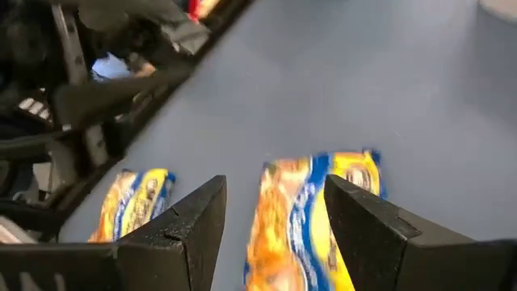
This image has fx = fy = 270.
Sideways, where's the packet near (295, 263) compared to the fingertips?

17 mm to the right

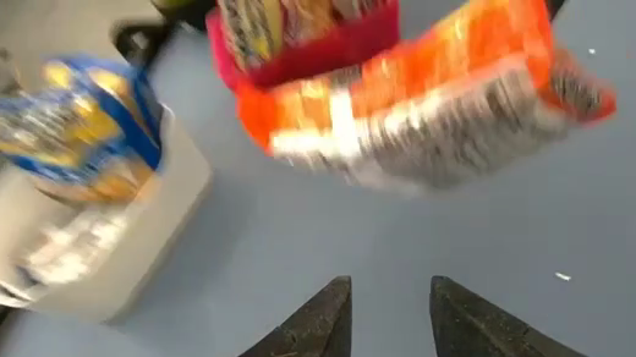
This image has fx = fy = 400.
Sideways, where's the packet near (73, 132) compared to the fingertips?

222 mm to the left

